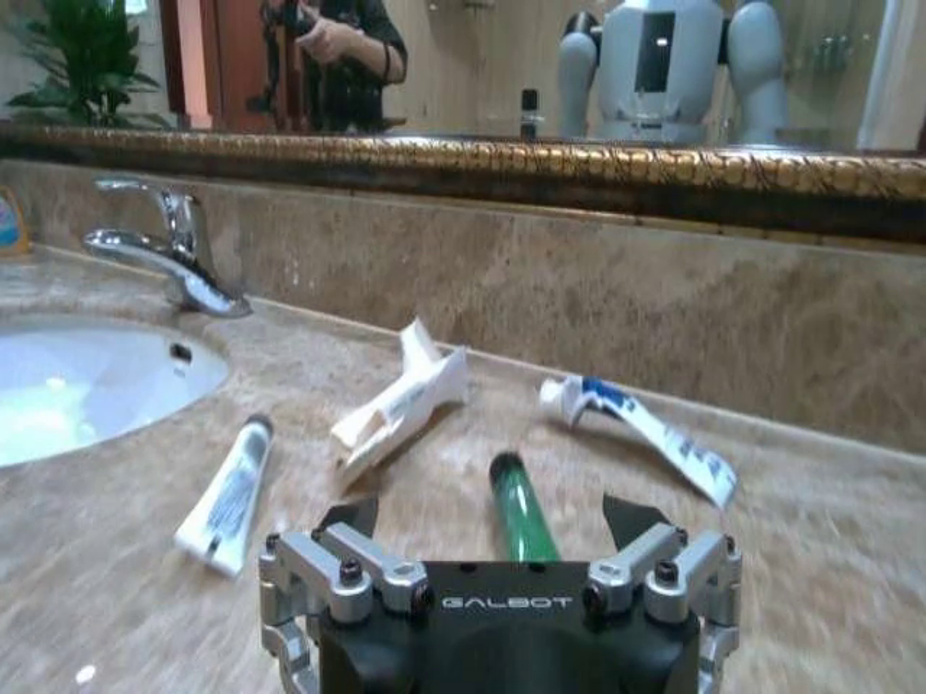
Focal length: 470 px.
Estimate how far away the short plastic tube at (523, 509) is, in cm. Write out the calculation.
Real size ~ 2.3 cm
Endpoints: (501, 518), (539, 503)
Size in the image = sqrt((539 - 501)**2 + (518 - 503)**2) = 41 px
Depth = focal length * real size / size in the image = 470 * 2.3 / 41 = 26.4 cm
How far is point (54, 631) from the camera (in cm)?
20.6
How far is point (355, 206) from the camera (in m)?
0.596
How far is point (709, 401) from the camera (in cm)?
44.4
